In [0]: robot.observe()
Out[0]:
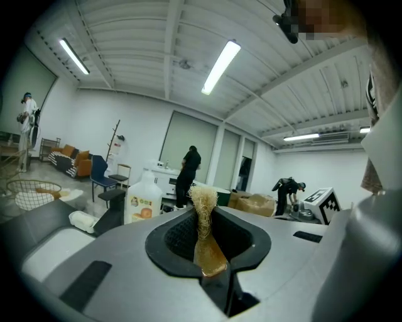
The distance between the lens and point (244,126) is 3.2 metres.
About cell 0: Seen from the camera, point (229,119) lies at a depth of 2.8 metres.
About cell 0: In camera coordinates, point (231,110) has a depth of 2.7 metres.
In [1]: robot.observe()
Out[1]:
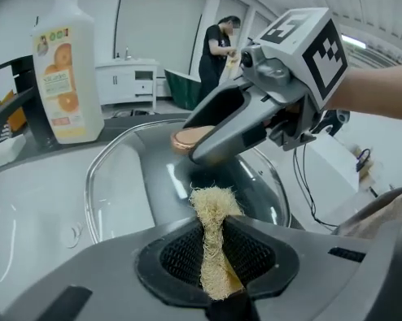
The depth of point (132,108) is 1.9 metres.
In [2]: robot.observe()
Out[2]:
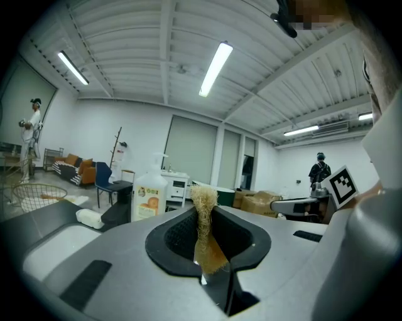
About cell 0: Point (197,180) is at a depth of 3.0 metres.
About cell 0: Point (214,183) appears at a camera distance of 3.2 metres.
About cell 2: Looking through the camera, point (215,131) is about 3.3 metres away.
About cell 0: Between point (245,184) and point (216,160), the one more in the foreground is point (216,160).
